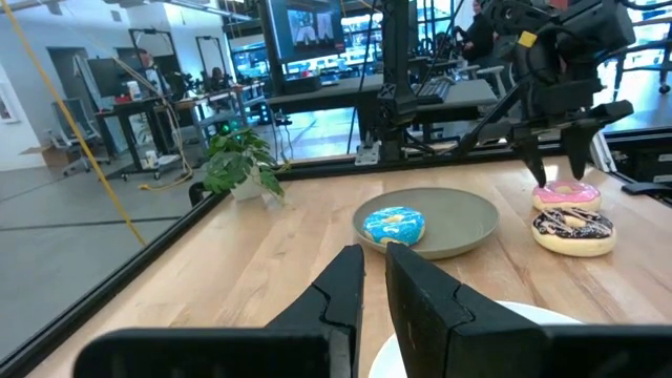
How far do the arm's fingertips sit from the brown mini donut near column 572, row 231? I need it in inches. ~14.6 in
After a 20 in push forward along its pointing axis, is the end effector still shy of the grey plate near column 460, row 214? no
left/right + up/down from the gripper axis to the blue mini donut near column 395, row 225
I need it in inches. right: 2.4 in, down: 5.3 in
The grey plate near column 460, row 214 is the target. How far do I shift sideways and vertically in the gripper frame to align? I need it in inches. right: 6.4 in, down: 5.6 in
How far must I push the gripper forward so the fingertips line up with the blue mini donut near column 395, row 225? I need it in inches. ~12.0 in
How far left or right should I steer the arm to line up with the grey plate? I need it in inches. right: 6.4 in
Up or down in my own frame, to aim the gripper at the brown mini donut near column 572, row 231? down
